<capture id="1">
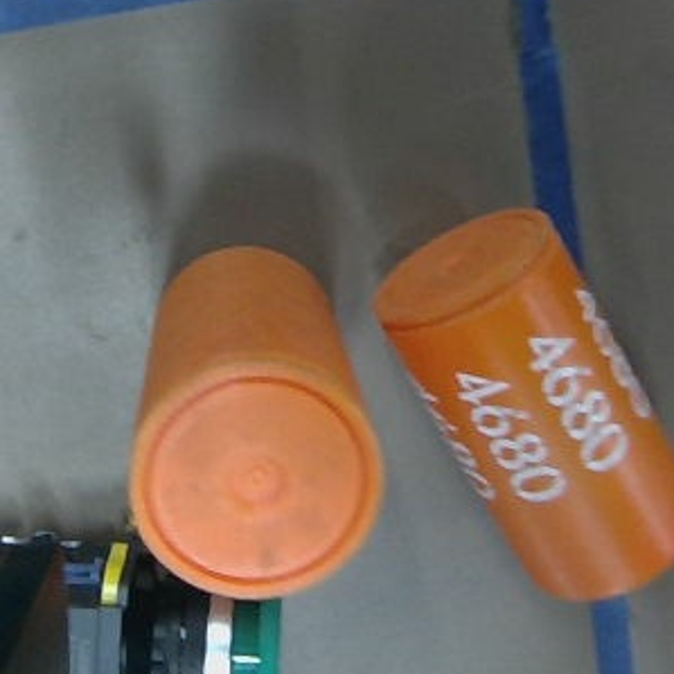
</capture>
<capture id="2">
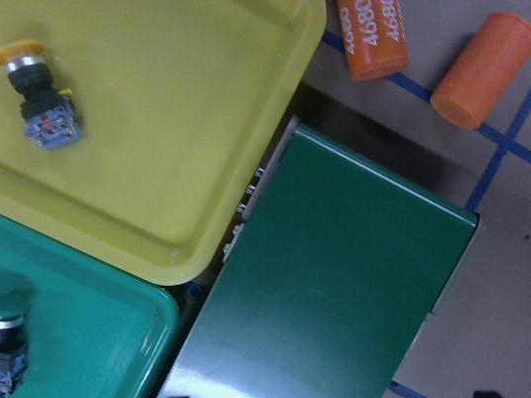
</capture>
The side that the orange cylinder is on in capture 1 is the right.
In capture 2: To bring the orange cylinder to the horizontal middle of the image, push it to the left.
